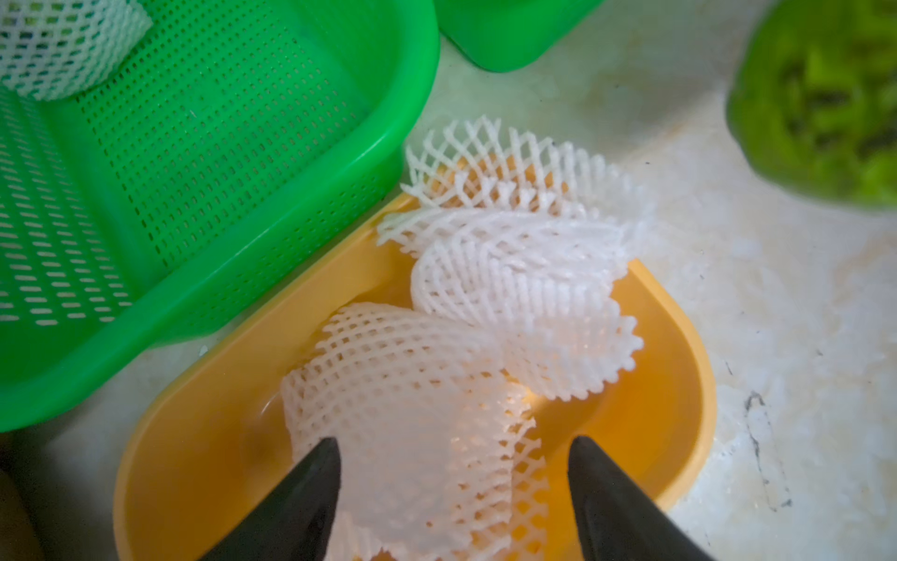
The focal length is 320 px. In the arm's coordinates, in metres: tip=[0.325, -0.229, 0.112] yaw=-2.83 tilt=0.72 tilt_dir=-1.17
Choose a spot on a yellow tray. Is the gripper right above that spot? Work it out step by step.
Yellow tray: pixel (207, 454)
Going straight down, the gripper lands at: (459, 433)
Error right in the picture ~ -0.137 m
Error up in the picture ~ -0.019 m
Picture right, in the arm's axes = (cos(yaw), sin(yaw)) = (cos(-2.83), sin(-2.83)) = (-0.952, -0.307)
Picture up, in the arm's axes = (-sin(yaw), cos(yaw)) = (0.307, -0.952)
Move = error right * picture right + error up * picture up = -0.137 * (-0.952, -0.307) + (-0.019) * (0.307, -0.952) = (0.125, 0.060) m
New position = tip + move = (0.325, -0.229) + (0.125, 0.060) = (0.450, -0.169) m
Distance to move = sqrt(0.125**2 + 0.060**2) = 0.139 m
Lined up (within 0.02 m)? 0.139 >= 0.02, so no
